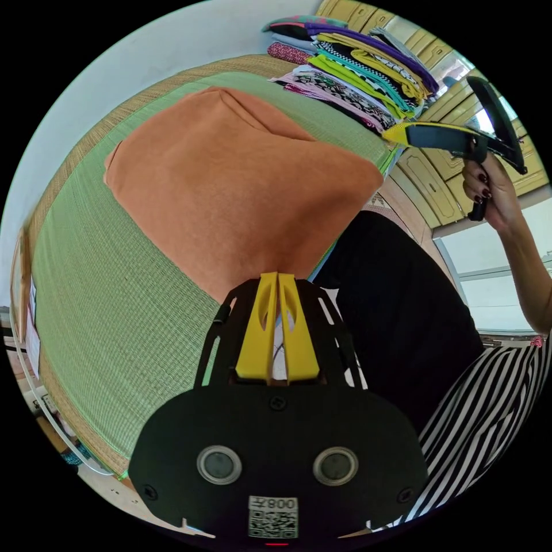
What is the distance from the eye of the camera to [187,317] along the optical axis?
24.8 cm

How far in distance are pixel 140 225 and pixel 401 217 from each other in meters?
1.819

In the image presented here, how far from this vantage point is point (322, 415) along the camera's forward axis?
0.042 m

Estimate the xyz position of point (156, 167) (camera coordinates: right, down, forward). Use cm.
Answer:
(-22.3, -20.8, 19.9)

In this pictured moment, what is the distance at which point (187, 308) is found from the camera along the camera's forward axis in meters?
0.249

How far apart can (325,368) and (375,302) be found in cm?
27.2

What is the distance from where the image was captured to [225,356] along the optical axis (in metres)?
0.068

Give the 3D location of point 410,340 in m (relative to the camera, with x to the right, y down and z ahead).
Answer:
(0.235, 0.105, 0.217)

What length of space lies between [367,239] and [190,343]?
396mm

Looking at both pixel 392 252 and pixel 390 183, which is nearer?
pixel 392 252

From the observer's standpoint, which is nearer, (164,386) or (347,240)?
(164,386)

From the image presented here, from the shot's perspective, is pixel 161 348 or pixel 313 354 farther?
pixel 161 348

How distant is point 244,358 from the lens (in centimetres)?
6.8

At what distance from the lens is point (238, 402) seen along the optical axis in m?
0.047

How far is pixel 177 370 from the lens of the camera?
9.24 inches

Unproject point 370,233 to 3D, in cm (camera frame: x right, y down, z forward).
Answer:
(19.6, -9.9, 30.0)

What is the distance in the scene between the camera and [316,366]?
0.211 ft

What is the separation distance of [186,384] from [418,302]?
453mm

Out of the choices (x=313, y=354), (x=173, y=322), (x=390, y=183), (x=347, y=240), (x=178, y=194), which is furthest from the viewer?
(x=390, y=183)

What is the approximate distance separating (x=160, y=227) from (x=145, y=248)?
0.265ft

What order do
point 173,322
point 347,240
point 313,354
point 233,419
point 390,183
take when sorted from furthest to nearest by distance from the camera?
point 390,183
point 347,240
point 173,322
point 313,354
point 233,419

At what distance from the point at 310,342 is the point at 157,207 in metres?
0.293

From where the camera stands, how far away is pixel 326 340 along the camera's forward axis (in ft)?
0.245
